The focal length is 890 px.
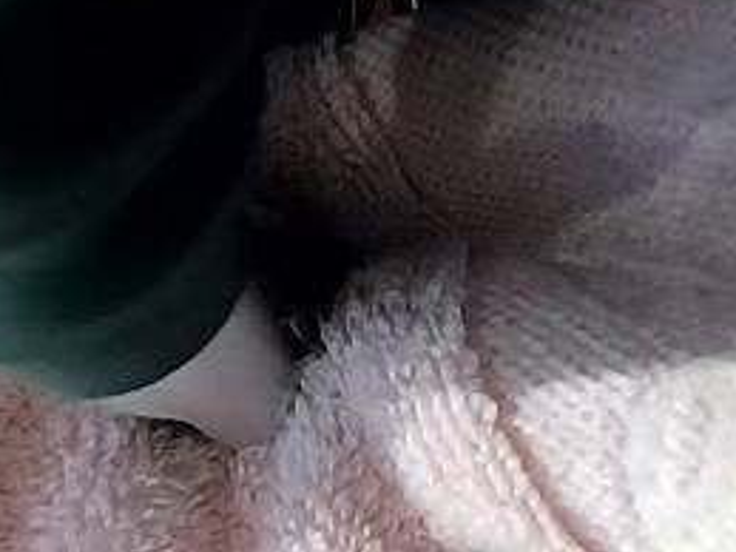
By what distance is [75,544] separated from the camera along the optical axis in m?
0.082

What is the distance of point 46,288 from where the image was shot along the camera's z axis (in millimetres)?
65

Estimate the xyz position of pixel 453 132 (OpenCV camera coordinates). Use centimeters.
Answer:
(0.8, -1.2, 8.3)

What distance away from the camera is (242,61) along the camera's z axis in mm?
70

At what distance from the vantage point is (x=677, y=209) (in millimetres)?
82

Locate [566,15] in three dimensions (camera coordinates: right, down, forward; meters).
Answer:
(0.018, -0.023, 0.084)

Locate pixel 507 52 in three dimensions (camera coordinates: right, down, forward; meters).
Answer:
(0.012, -0.019, 0.083)

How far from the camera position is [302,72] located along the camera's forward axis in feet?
0.275

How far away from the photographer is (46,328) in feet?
0.226

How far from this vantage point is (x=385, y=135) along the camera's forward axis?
0.273 ft

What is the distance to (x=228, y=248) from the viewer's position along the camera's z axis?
0.077 metres

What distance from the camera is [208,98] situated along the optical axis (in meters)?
0.066
